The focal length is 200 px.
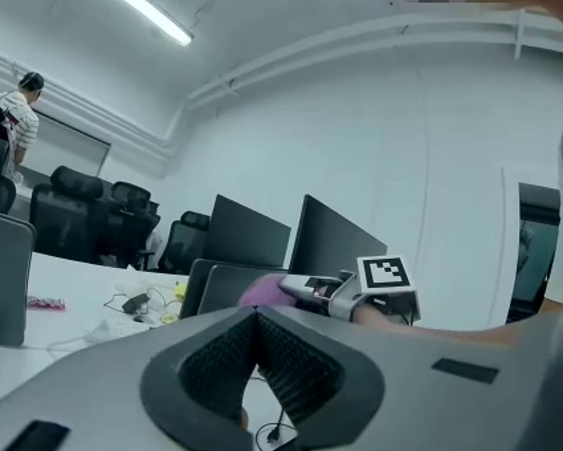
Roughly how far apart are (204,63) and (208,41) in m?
0.41

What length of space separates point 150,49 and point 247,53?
158.5 centimetres

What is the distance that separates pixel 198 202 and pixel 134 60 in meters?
2.67

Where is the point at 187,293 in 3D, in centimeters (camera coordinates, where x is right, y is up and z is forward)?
(-26.4, -20.1, 52.4)

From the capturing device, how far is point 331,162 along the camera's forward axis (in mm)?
1638

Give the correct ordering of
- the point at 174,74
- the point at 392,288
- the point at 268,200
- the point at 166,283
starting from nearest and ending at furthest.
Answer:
the point at 392,288 → the point at 166,283 → the point at 268,200 → the point at 174,74

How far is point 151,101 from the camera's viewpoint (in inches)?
100.38

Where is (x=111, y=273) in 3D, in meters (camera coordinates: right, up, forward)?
(-0.789, -0.248, 0.745)

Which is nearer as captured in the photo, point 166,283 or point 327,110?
point 166,283

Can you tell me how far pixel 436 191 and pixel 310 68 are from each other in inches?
77.96

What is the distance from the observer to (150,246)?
2.67 meters

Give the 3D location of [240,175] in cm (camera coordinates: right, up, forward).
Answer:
(-46.8, 57.1, 220.8)

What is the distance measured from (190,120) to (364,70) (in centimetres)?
305.5

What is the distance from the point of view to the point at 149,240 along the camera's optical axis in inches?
104.35

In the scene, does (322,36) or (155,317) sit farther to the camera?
(322,36)

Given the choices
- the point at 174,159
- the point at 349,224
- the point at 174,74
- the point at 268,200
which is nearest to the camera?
the point at 349,224

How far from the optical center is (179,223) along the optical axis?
7.076ft

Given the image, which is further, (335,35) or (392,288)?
(335,35)

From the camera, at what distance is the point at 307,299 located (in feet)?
0.91

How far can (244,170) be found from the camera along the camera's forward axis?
219.0cm

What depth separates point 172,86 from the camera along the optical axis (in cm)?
274.7

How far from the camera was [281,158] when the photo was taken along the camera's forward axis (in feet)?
6.37

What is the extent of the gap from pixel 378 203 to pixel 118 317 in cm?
155.1
